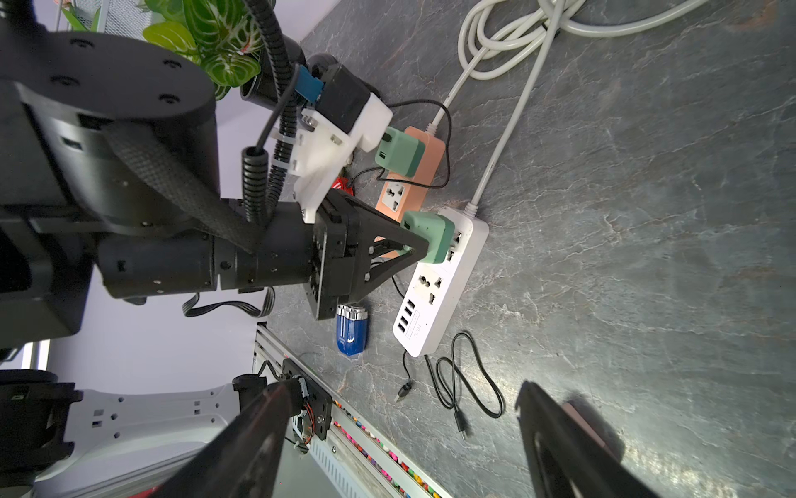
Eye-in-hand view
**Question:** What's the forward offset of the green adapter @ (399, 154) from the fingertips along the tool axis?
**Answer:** 10.0 inches more.

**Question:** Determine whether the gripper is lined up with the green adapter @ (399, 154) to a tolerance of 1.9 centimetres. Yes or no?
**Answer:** No.

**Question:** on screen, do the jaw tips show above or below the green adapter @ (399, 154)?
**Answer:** The jaw tips appear below the green adapter @ (399, 154) in the image.

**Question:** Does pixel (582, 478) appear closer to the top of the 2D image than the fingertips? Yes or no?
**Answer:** No.

